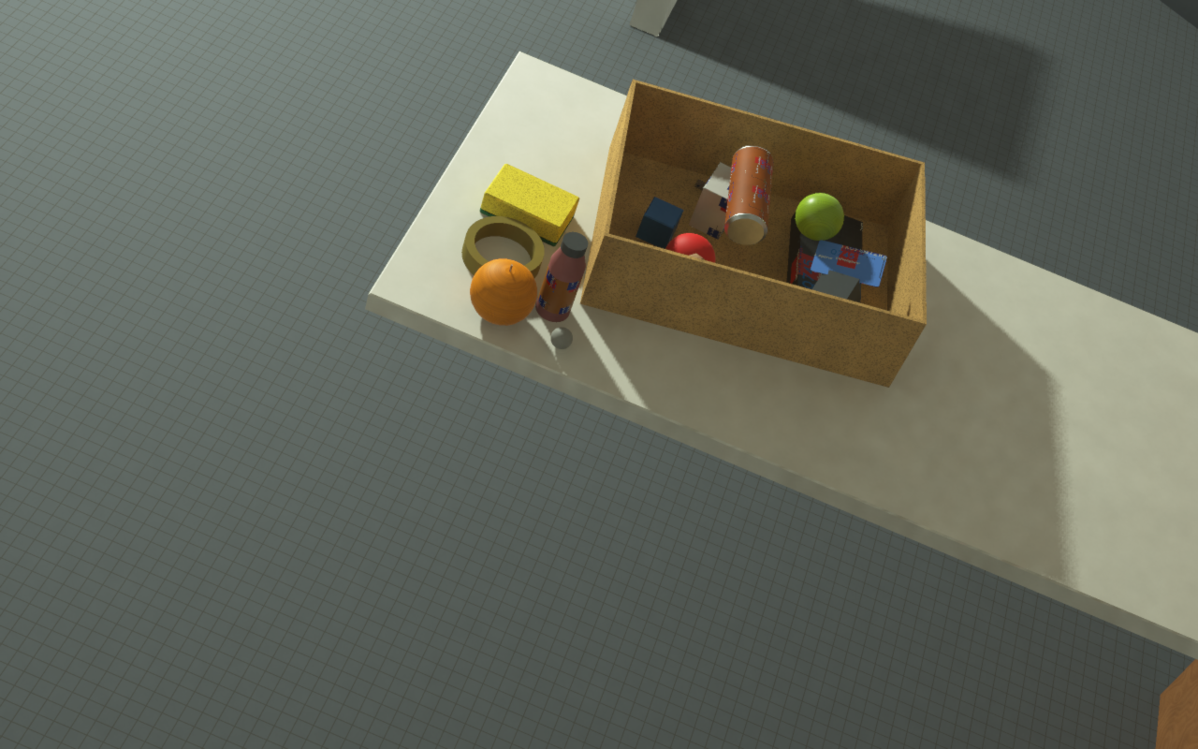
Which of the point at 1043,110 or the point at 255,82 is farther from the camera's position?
the point at 1043,110

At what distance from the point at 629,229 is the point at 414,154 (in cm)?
120.3

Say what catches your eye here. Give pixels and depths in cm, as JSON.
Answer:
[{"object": "ball", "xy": [562, 338], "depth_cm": 196.1}, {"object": "sponge", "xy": [530, 202], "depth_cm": 208.0}]

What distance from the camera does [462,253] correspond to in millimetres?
2035

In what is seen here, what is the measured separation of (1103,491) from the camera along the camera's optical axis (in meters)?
2.054

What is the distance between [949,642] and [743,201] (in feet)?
3.556

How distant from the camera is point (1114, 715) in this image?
2792mm

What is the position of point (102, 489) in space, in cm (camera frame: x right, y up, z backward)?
(-77.0, -17.8, -258.6)

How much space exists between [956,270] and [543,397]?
909 mm

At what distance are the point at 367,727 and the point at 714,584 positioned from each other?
643mm

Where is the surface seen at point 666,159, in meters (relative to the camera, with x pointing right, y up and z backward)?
(0.091, 0.288, -2.236)

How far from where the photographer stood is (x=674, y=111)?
217.6 cm

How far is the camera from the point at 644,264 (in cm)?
197.5

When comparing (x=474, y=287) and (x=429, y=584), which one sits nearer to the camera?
(x=474, y=287)

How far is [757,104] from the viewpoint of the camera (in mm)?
3624

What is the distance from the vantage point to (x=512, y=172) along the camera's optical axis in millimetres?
2107

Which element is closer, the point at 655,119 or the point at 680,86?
the point at 655,119

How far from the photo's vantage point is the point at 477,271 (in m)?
1.957
